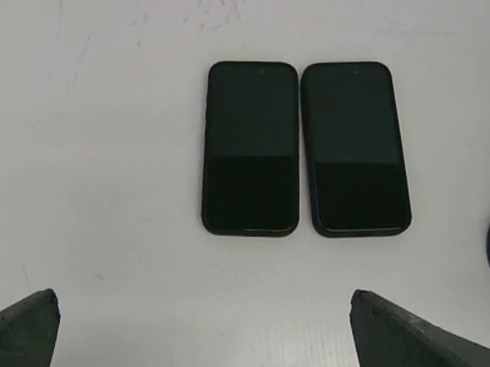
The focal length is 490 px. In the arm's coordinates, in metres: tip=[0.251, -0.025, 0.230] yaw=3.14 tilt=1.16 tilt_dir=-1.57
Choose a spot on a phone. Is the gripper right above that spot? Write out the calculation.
Phone: pixel (352, 139)
Spot straight below the gripper: (210, 349)
Offset right in the picture ≈ 0.115 m
Offset up in the picture ≈ 0.165 m
Picture right, in the arm's axes = (cos(yaw), sin(yaw)) = (cos(3.14), sin(3.14)) = (-1.000, 0.002)
Picture up, in the arm's axes = (-sin(yaw), cos(yaw)) = (-0.002, -1.000)
Move = offset right * picture right + offset up * picture up = 0.115 * (-1.000, 0.002) + 0.165 * (-0.002, -1.000) = (-0.115, -0.165) m
New position = tip + move = (0.251, -0.025) + (-0.115, -0.165) = (0.136, -0.190) m
Distance to move = sqrt((-0.115)^2 + (-0.165)^2) = 0.201 m
Lined up (within 0.02 m)? 0.201 >= 0.02, so no
